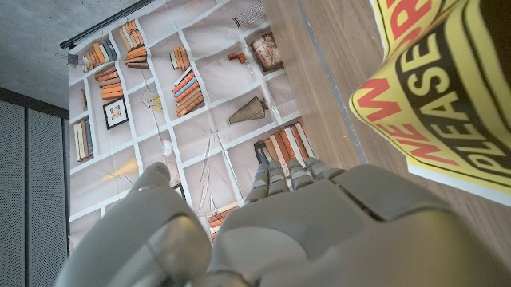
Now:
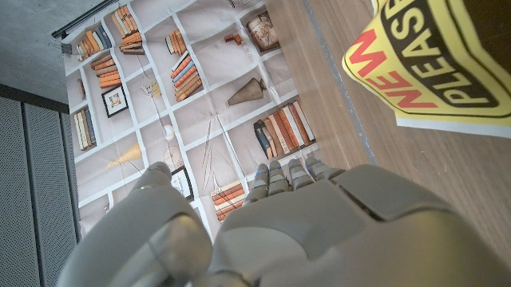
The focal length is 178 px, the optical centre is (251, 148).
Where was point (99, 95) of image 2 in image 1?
[100, 106]
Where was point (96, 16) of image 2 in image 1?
[104, 29]
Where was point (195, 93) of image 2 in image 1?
[196, 109]
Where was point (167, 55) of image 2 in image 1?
[170, 70]
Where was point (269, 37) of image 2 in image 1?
[273, 57]
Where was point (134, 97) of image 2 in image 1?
[135, 110]
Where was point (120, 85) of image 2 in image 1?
[121, 97]
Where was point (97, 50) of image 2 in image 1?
[103, 62]
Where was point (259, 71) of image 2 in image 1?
[261, 90]
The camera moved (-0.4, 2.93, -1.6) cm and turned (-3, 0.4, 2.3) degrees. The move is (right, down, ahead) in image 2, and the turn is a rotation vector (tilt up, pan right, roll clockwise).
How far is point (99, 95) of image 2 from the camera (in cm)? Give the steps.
Same point in image 1: (100, 106)
Lens distortion: small
With the camera's turn undone = (100, 106) rotated by (3, -0.4, -2.3) degrees = (94, 102)
Shift in y = 102 − 95 = 7 px, too small to triangulate
Estimated depth ≈ 70.2 cm
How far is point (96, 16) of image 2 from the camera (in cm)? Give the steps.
Same point in image 1: (104, 29)
Lens distortion: small, but non-square pixels can throw off triangulation
Estimated depth ≈ 78.7 cm
